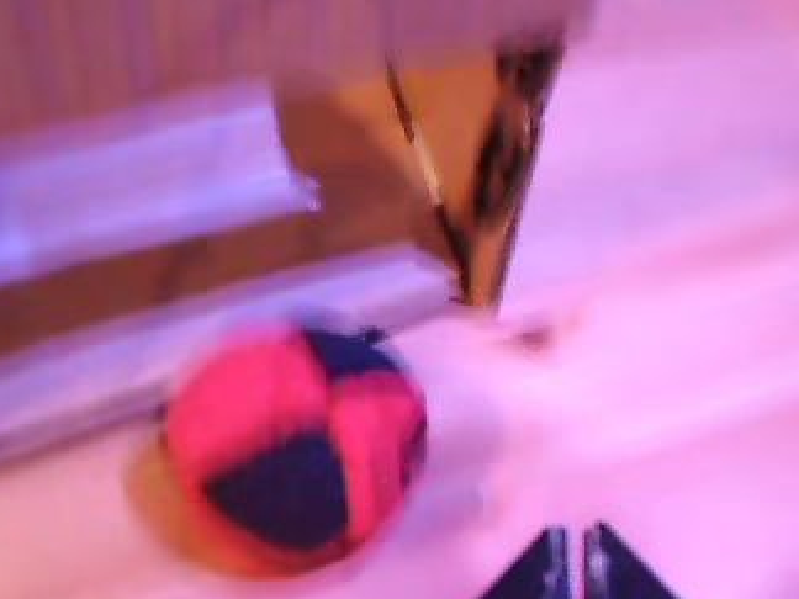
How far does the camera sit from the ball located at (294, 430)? Looks like 0.239 m.
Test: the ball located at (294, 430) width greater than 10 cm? No
